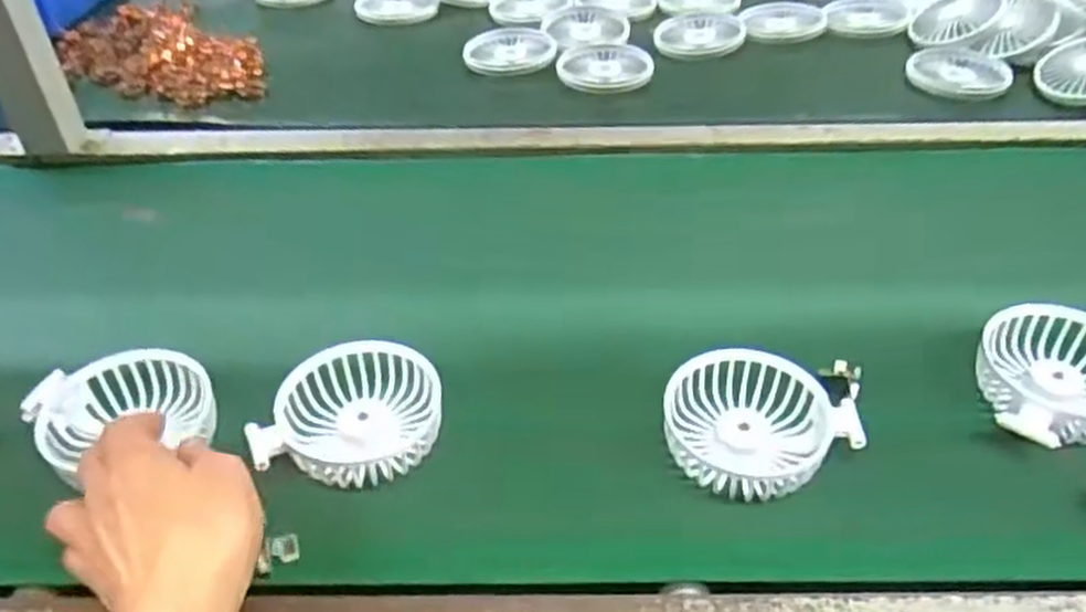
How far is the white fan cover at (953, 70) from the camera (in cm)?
78.3
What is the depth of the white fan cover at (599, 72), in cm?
79.6
